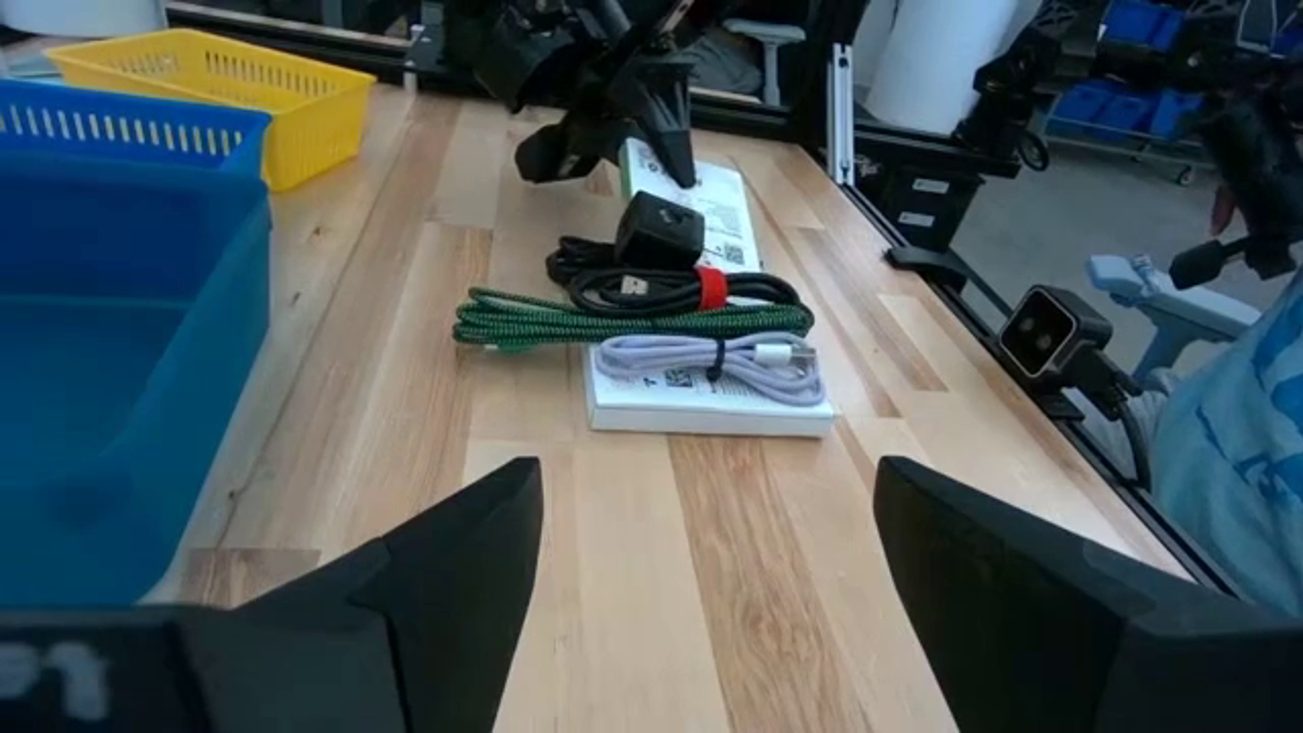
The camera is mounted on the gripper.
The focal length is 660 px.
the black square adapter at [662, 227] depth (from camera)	38.0 centimeters
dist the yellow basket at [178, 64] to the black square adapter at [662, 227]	40.2 centimeters
